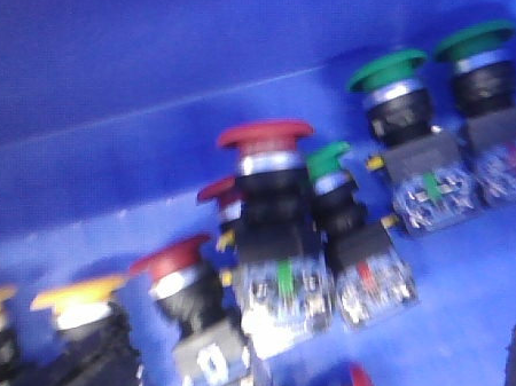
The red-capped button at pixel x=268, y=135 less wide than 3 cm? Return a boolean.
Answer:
true
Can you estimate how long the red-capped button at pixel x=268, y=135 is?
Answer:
3.6 cm
